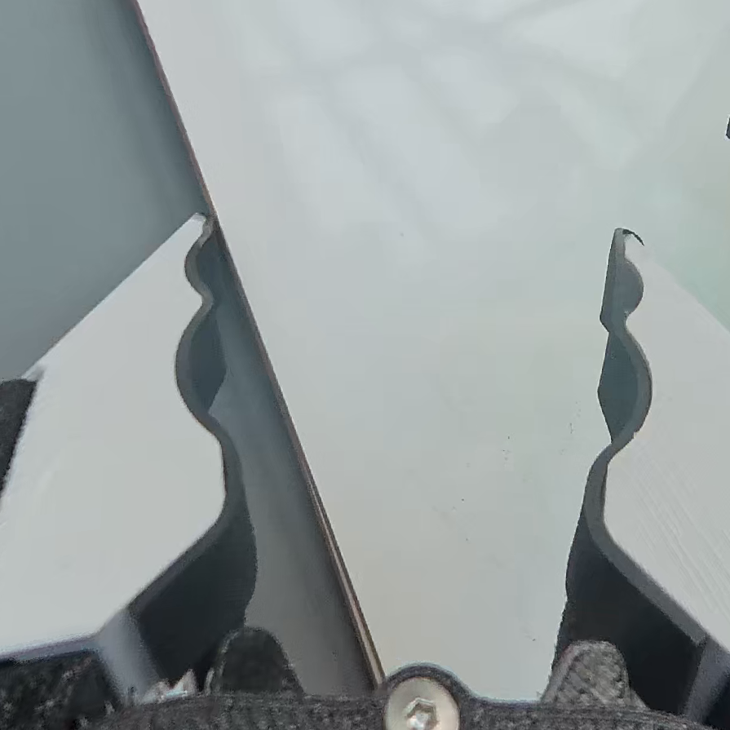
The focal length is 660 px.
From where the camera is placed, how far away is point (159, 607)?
0.07 meters

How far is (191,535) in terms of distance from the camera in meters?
0.07

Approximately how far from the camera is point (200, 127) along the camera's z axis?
0.467 feet

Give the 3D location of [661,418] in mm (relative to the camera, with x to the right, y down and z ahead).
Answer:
(39, 6, 84)

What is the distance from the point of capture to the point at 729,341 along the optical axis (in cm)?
9.6

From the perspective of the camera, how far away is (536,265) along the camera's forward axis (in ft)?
0.62

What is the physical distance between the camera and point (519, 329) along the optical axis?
7.38 inches

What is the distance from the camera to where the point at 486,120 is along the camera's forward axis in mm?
180

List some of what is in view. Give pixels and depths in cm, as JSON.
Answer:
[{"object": "white board", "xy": [434, 105], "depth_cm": 17.1}, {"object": "shiny metal screw", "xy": [421, 720], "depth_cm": 5.7}]

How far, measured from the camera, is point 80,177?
138 mm

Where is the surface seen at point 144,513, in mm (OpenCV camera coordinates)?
(-24, 15, 77)
